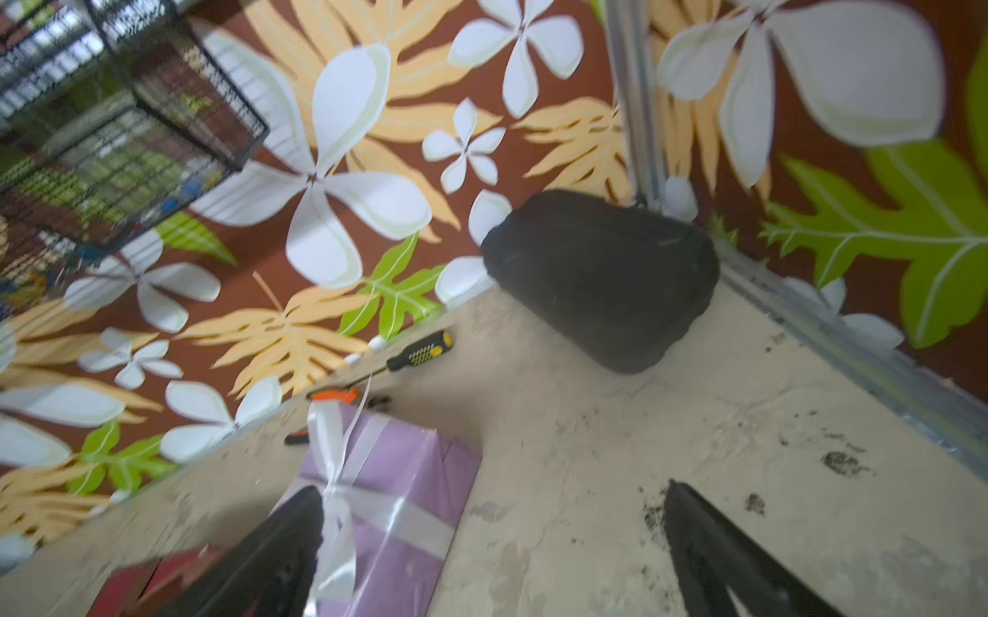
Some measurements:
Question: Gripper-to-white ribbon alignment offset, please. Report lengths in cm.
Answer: left: 6.0cm, then down: 15.2cm

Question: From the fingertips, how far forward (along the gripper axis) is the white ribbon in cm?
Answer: ~9.4cm

